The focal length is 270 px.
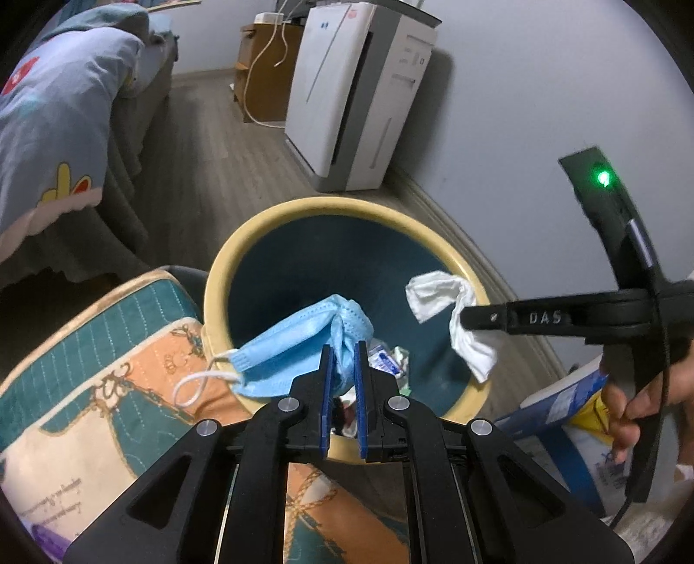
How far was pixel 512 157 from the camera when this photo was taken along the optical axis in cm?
47.9

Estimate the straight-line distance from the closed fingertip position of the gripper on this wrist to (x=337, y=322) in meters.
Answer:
0.018

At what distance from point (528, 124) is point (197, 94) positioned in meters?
1.903

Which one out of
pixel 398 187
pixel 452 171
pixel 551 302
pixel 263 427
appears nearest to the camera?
pixel 263 427

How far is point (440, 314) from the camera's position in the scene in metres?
0.296

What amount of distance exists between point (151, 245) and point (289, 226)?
45.8 centimetres

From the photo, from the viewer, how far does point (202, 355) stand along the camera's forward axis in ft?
0.570

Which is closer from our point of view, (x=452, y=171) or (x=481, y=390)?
(x=481, y=390)

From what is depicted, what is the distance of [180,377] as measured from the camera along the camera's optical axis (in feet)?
0.522

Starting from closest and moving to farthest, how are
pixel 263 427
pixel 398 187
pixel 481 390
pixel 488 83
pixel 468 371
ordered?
pixel 263 427
pixel 481 390
pixel 468 371
pixel 488 83
pixel 398 187

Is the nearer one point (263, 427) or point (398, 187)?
point (263, 427)

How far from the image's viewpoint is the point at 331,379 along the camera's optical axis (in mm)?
95

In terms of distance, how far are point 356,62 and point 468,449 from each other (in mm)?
687

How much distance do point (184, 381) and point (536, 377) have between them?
0.723 meters

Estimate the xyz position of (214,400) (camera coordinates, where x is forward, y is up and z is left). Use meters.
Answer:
(0.158, -0.080, 0.093)

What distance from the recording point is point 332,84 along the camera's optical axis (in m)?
0.526

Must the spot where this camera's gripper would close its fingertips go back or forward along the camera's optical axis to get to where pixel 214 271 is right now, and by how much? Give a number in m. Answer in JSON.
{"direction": "forward", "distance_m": 0.058}

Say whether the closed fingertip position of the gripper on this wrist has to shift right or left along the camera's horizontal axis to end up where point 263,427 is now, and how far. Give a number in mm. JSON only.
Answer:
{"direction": "left", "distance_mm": 24}

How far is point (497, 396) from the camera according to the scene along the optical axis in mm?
477

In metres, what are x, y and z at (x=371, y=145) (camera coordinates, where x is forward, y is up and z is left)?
(0.682, 0.402, -0.069)

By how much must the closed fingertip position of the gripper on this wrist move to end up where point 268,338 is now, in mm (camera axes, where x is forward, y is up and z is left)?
(6, 7, 42)

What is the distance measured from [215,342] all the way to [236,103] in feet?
5.241

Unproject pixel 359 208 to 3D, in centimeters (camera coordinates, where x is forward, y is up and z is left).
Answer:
(28.8, 8.7, -1.3)

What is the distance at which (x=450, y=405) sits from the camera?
0.191 m

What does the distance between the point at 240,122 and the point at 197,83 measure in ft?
4.091

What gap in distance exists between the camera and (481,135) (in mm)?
525

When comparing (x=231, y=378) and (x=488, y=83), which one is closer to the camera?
(x=231, y=378)
